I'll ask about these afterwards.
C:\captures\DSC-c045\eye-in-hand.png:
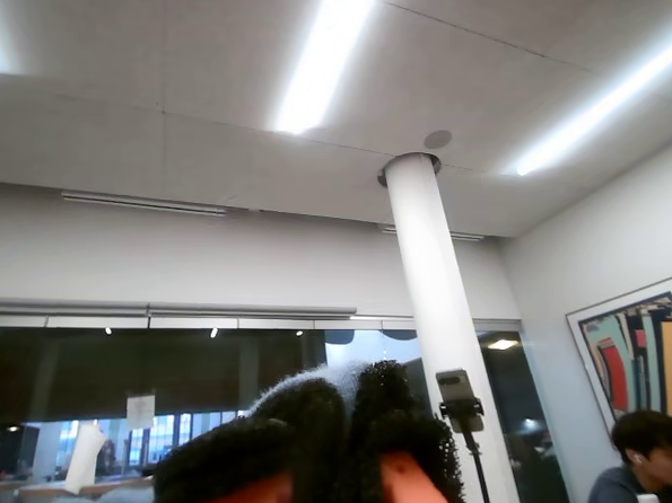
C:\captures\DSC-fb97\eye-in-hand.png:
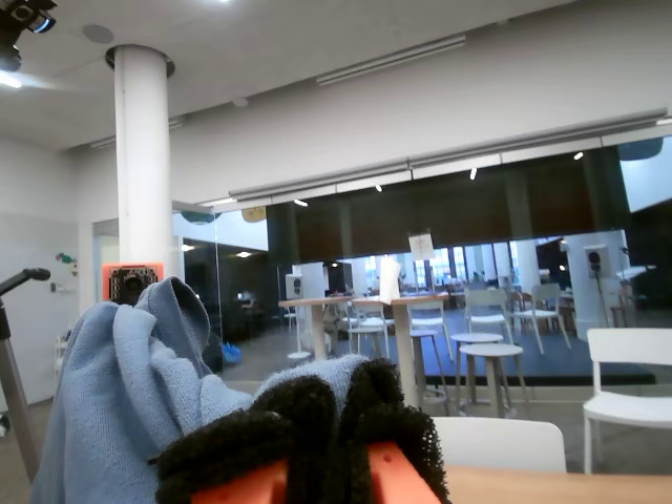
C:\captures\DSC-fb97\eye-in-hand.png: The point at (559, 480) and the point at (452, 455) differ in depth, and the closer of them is the point at (559, 480).
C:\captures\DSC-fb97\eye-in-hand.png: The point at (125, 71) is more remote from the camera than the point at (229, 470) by 2283 mm.
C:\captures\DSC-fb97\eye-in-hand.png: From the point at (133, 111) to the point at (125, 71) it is 282 mm.
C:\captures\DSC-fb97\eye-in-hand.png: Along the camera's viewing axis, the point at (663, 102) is 1935 mm out.
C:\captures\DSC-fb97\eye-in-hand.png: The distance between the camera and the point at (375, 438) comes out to 83 mm.
